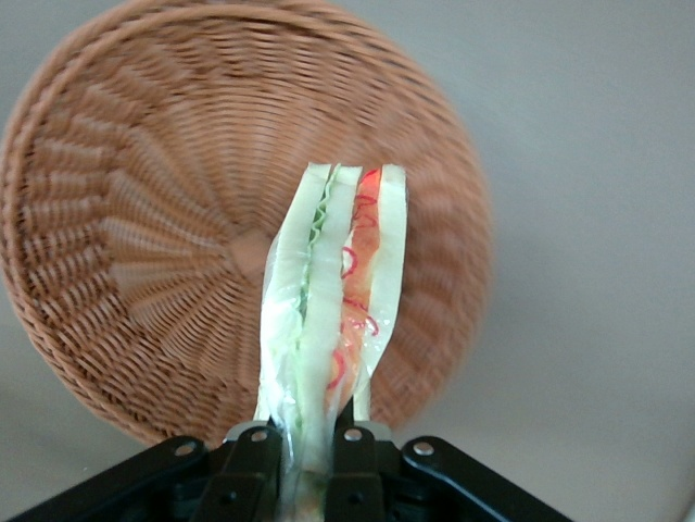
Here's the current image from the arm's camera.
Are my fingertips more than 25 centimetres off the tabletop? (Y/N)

N

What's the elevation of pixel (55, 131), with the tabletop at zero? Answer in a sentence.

Measured up from the tabletop, pixel (55, 131) is at 4.8 centimetres.

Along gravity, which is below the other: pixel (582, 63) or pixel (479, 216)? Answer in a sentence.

The one that's lower is pixel (582, 63).

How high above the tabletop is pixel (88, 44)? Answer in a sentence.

Relative to the tabletop, the height of pixel (88, 44) is 5.7 centimetres.

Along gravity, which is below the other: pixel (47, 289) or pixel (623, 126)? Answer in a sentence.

The one that's lower is pixel (623, 126).

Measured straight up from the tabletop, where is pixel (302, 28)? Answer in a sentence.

Pixel (302, 28) is 5.2 centimetres above the tabletop.

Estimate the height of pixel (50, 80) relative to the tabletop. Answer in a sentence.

Relative to the tabletop, the height of pixel (50, 80) is 5.8 centimetres.

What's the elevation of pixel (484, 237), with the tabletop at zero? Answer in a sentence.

Measured up from the tabletop, pixel (484, 237) is at 5.4 centimetres.

